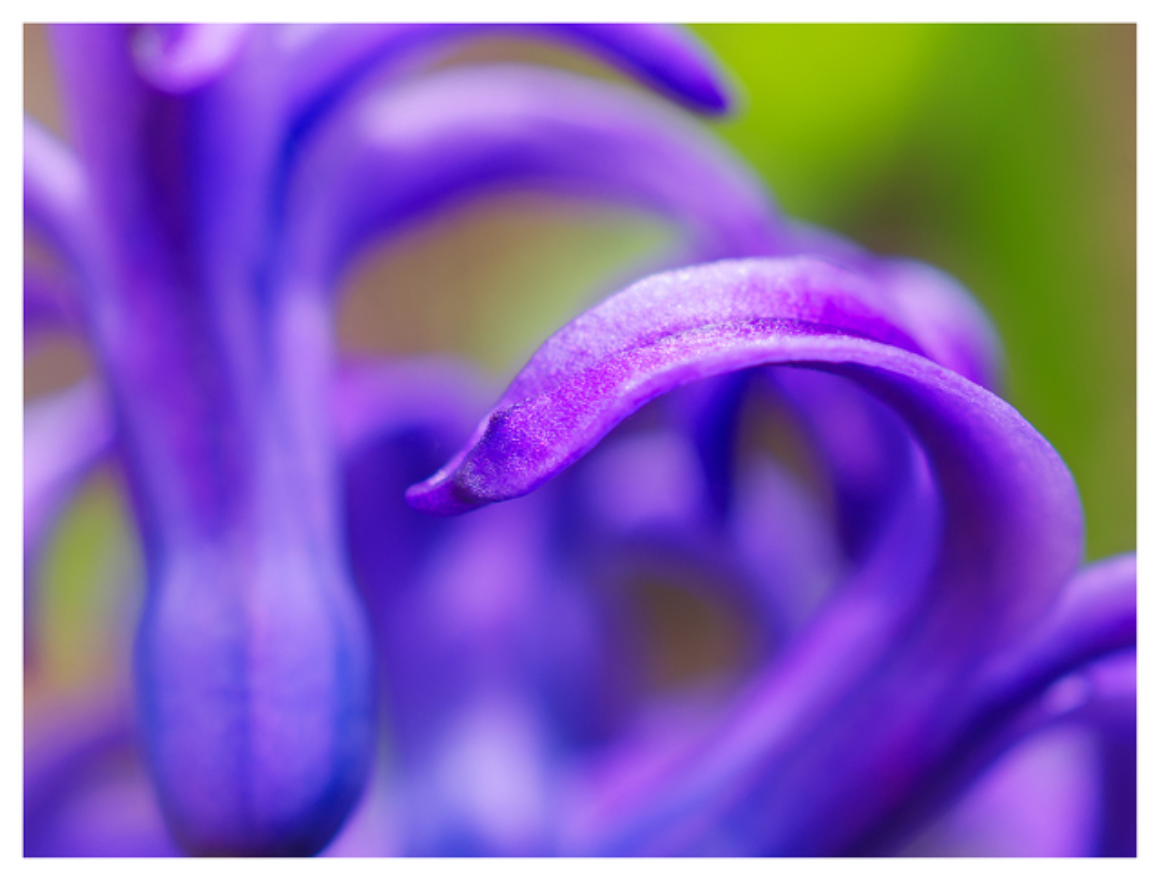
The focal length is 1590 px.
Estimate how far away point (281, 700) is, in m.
0.04
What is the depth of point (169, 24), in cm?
4.1
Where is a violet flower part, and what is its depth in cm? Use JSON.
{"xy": [222, 477], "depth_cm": 4.4}
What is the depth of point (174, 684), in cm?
4.3
